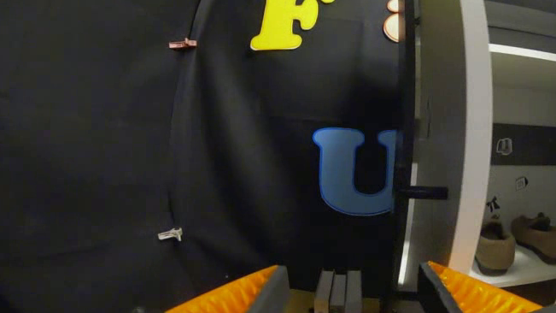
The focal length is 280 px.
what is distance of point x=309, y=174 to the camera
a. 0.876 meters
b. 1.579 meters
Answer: a.
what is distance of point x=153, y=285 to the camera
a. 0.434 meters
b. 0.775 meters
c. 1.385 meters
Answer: b.
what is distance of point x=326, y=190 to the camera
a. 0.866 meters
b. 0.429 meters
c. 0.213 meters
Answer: a.
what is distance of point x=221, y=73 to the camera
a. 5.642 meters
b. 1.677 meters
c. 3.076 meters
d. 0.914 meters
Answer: d.
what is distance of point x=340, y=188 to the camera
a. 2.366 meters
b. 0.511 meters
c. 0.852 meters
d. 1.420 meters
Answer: c.
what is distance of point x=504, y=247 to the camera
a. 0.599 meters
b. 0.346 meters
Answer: b.
